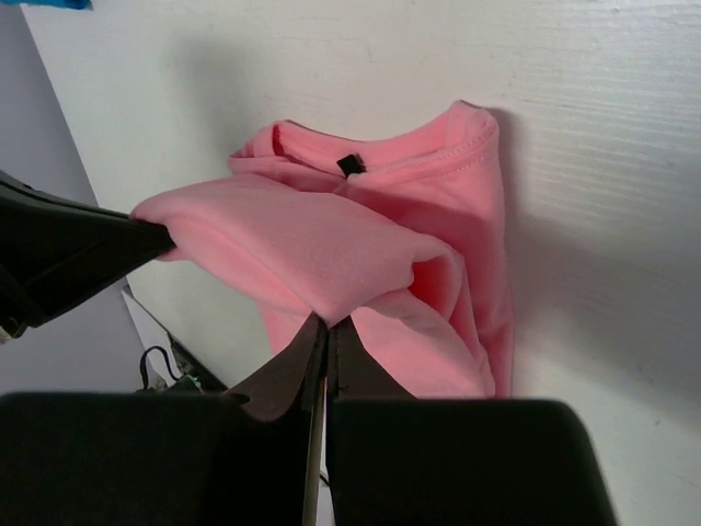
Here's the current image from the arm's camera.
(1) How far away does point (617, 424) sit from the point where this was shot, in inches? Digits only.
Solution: 8.1
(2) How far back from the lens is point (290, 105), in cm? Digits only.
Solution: 27.2
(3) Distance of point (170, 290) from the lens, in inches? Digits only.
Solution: 25.1
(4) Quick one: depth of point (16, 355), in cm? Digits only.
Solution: 76.2
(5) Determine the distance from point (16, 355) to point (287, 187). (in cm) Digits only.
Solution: 77.1
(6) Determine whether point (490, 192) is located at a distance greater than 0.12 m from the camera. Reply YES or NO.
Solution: YES
